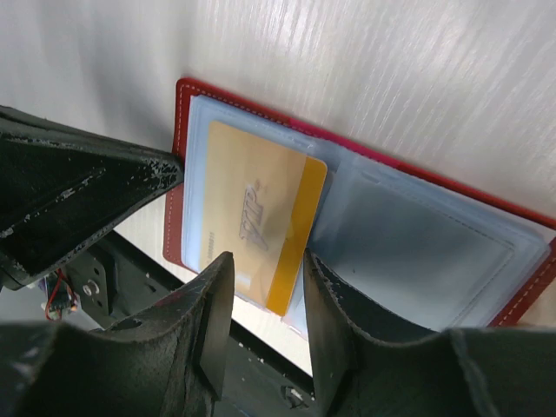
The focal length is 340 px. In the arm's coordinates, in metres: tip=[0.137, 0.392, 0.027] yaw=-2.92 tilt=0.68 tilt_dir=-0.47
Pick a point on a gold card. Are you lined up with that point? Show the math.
Gold card: at (263, 186)
Going straight down, the gripper lands at: (278, 249)
Error right in the image ≈ -0.008 m
Error up in the image ≈ 0.029 m
Image right, in the arm's axes = (cos(yaw), sin(yaw)) = (cos(-2.92), sin(-2.92)) = (-0.976, -0.220)
Image up, in the arm's axes = (-sin(yaw), cos(yaw)) = (0.220, -0.976)
Move = error right × image right + error up × image up = -0.008 × (-0.976, -0.220) + 0.029 × (0.220, -0.976) = (0.014, -0.027) m
New position = tip + move = (0.137, 0.392) + (0.014, -0.027) = (0.151, 0.365) m
Length of the move = √(0.014² + (-0.027)²) = 0.030 m
Lined up (within 0.02 m)? 0.030 ≥ 0.02, so no
